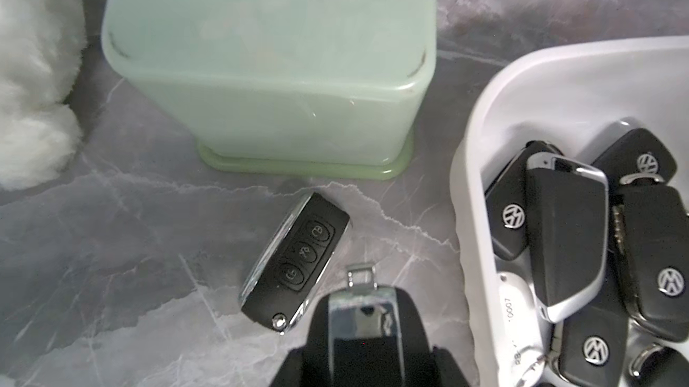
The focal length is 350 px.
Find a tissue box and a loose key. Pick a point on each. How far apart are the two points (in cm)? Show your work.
Tissue box: at (269, 42), depth: about 10.9 cm
Loose key: at (295, 265), depth: about 17.3 cm
Difference across the image: about 8.2 cm
Depth difference = 17.3 - 10.9 = 6.4 cm
Straight-line distance = sqrt(difference across the image^2 + depth difference^2) = sqrt(8.2^2 + 6.4^2) = 10.4 cm
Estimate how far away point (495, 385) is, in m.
0.133
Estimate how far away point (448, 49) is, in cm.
22.3
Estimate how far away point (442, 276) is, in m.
0.197
